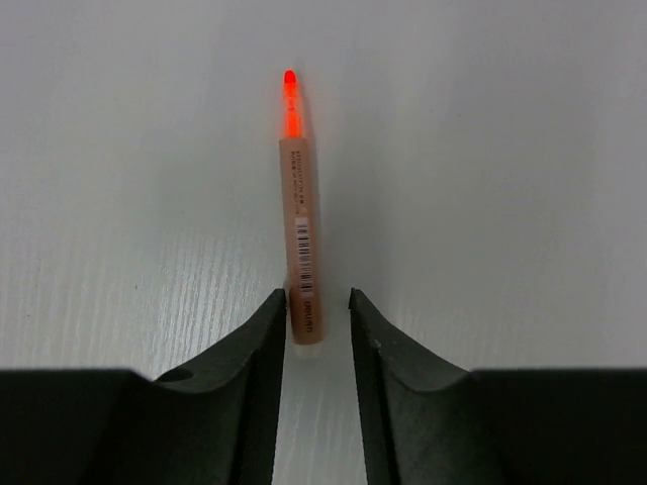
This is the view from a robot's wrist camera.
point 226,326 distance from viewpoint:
16 centimeters.
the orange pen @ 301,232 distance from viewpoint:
15 centimeters.
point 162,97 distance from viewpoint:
15 centimeters.
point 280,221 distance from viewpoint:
15 centimeters.
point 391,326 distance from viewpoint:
11 centimeters.
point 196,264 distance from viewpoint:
16 centimeters.
